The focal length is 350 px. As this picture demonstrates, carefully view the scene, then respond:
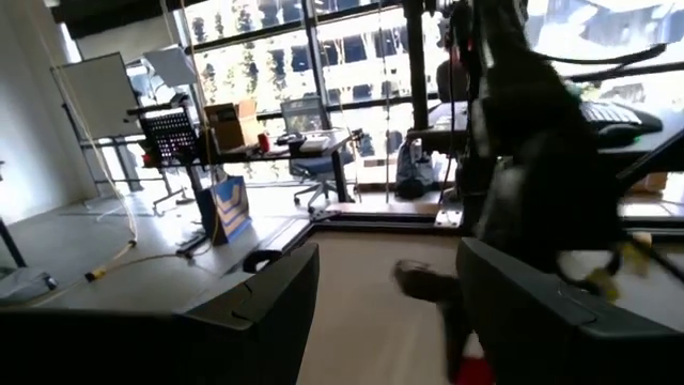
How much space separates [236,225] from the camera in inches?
120.71

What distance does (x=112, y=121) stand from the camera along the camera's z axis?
12.124ft

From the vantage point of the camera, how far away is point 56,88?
13.843 feet

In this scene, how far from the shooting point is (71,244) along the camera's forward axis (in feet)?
11.092

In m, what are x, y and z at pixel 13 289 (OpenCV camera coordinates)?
(-2.302, 0.647, 2.378)

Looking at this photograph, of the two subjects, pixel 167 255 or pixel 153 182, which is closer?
pixel 167 255

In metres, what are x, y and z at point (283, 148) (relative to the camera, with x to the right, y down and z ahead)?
(-0.404, -0.313, 2.274)

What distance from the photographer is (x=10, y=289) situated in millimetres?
2382

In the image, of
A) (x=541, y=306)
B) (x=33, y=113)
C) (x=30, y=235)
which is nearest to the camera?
(x=541, y=306)

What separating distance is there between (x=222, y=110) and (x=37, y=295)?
6.239 ft

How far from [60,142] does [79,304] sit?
3.078 metres

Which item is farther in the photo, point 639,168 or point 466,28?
point 639,168

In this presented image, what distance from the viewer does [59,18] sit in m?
3.932

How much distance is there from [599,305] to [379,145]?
3592 millimetres

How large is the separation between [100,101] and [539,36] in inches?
170.67

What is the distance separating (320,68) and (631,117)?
295.1 cm

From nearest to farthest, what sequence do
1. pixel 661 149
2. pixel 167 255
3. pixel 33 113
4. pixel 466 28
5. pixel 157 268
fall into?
pixel 466 28, pixel 661 149, pixel 157 268, pixel 167 255, pixel 33 113

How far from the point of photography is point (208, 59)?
3782 mm

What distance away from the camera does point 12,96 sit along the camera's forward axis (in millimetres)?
3918

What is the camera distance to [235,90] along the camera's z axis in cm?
382.0

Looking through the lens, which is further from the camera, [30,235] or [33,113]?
[33,113]

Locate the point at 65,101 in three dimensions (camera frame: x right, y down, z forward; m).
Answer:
(-3.110, -1.054, 3.805)

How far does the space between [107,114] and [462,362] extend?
4.411 meters
